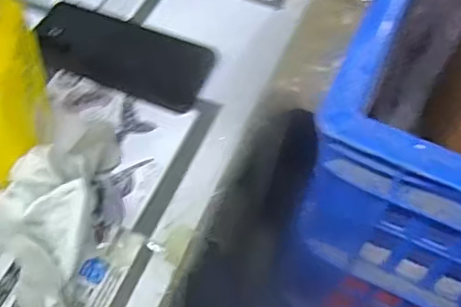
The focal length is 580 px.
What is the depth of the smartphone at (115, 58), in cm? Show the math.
Opposite edges: (34, 27), (205, 82)
Physical span across the view ~ 15.9 cm
Apparent span = sqrt((205 - 34)**2 + (82 - 27)**2) = 180 px
Distance from the camera = focal length * physical span / apparent span = 580 * 15.9 / 180 = 51.2 cm
